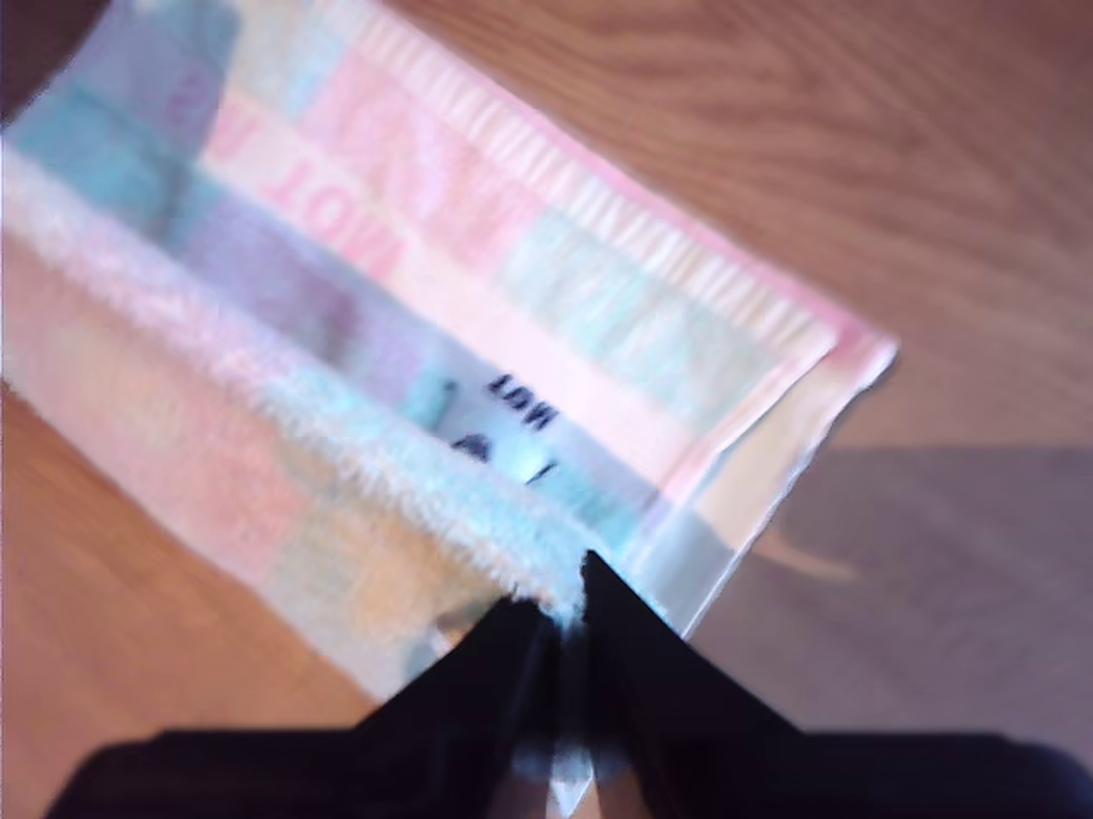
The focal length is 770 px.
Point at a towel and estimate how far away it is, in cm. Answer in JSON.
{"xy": [344, 342], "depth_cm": 20.9}
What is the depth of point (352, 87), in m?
0.221
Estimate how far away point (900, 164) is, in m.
0.203
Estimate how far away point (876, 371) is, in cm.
19.5
